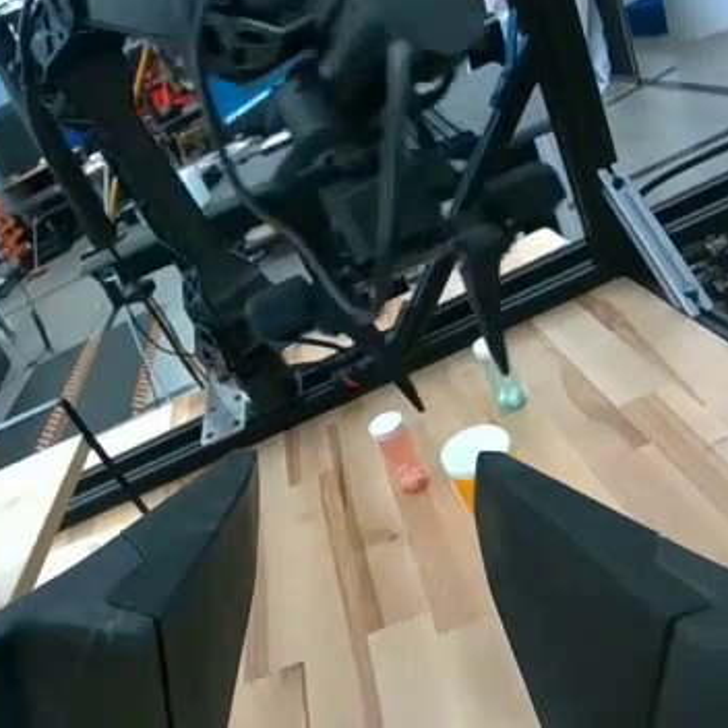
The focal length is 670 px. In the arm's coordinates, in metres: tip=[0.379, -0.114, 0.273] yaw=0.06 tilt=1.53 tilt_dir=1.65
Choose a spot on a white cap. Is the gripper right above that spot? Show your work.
White cap: at (478, 435)
Going straight down, the gripper lands: below the picture
Offset right in the picture ≈ 0.033 m
Offset up in the picture ≈ 0.285 m
Picture right, in the arm's axes = (cos(yaw), sin(yaw)) = (cos(0.06), sin(0.06)) = (0.998, 0.060)
Picture up, in the arm's axes = (-sin(yaw), cos(yaw)) = (-0.060, 0.998)
Move = offset right * picture right + offset up * picture up = 0.033 * (0.998, 0.060) + 0.285 * (-0.060, 0.998) = (0.016, 0.286) m
Target = tip + move = (0.379, -0.114) + (0.016, 0.286) = (0.395, 0.172) m
Length of the move = sqrt(0.016^2 + 0.286^2) = 0.286 m
Lined up (within 0.02 m)? 0.286 >= 0.02, so no
